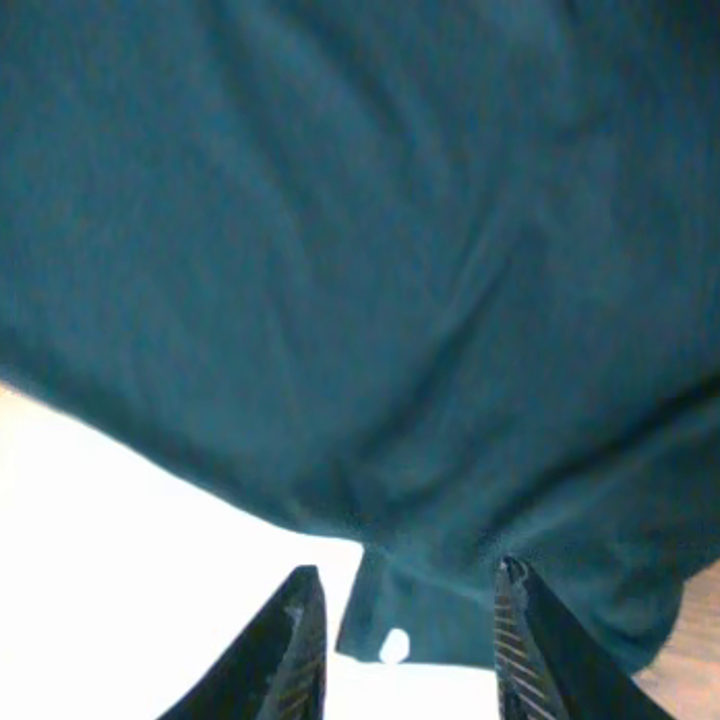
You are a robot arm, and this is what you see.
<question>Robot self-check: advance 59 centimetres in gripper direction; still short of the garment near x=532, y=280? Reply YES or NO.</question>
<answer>NO</answer>
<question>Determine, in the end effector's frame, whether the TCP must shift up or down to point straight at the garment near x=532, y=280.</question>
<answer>down</answer>
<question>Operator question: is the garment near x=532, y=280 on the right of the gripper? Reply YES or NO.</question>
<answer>YES</answer>
